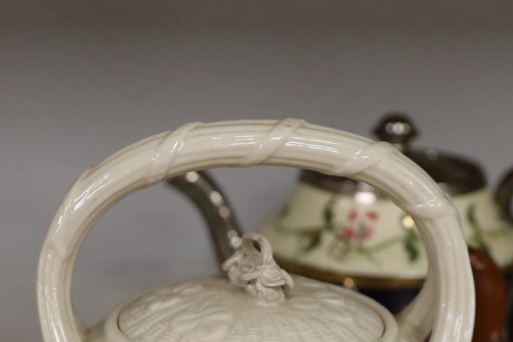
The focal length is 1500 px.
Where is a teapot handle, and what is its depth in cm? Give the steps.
Position in the image: (249, 154)
Edges: (54, 219), (462, 233)
Apparent size = sqrt((462 - 54)**2 + (233 - 219)**2) = 408 px
True size ~ 13.7 cm
Distance = focal length * true size / apparent size = 1500 * 13.7 / 408 = 50.4 cm
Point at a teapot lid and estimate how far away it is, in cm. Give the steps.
Position in the image: (252, 316)
Edges: (118, 316), (384, 320)
Apparent size = sqrt((384 - 118)**2 + (320 - 316)**2) = 266 px
True size ~ 9.1 cm
Distance = focal length * true size / apparent size = 1500 * 9.1 / 266 = 51.3 cm
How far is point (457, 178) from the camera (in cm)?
69.4
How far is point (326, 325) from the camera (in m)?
0.513
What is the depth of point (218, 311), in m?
0.513
